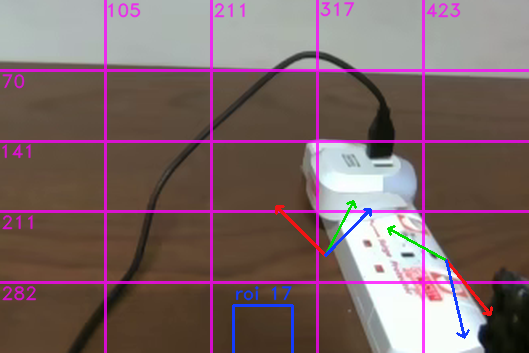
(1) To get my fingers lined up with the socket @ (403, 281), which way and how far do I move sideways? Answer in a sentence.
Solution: Seen from the wrist camera, the socket @ (403, 281) is offset from the fingertips by 11.1cm to the right.
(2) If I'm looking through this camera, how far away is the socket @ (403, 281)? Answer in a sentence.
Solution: Relative to the camera, the socket @ (403, 281) sits at a depth of 29.8cm.
